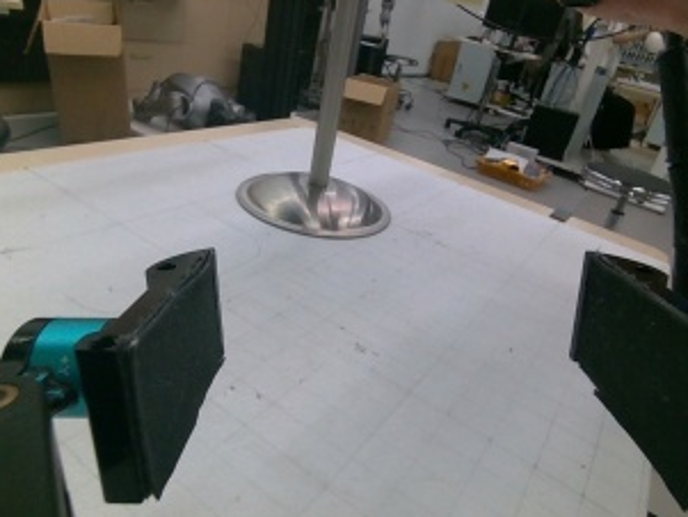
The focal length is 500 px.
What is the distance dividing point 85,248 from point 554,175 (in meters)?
3.275

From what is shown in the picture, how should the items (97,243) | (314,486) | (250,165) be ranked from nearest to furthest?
(314,486), (97,243), (250,165)

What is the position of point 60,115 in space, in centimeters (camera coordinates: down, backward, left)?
(-55.5, -191.3, 110.0)

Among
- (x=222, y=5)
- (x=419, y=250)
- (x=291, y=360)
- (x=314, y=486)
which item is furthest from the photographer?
(x=222, y=5)

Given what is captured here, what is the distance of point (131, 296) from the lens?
300 millimetres

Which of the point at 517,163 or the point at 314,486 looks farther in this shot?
the point at 517,163

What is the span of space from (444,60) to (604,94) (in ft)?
4.560

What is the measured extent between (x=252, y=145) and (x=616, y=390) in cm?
57.4

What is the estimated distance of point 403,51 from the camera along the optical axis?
3.905 metres

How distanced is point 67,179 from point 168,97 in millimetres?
2049

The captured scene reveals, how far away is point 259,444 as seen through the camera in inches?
8.72

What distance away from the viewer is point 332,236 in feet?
1.387

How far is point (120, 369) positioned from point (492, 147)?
3.560m

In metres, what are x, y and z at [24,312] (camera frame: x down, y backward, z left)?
(0.029, -0.270, 0.174)

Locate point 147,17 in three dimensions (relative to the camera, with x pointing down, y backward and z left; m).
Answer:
(-1.160, -2.361, 0.944)

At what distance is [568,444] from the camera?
0.848 feet

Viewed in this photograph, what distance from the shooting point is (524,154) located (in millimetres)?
3022

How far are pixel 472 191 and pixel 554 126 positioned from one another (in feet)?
9.432

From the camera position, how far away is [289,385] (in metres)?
0.258

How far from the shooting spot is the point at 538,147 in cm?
322.6

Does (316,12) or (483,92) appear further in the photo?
(483,92)

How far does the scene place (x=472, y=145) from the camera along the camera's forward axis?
3.349 m

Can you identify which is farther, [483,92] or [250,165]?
[483,92]
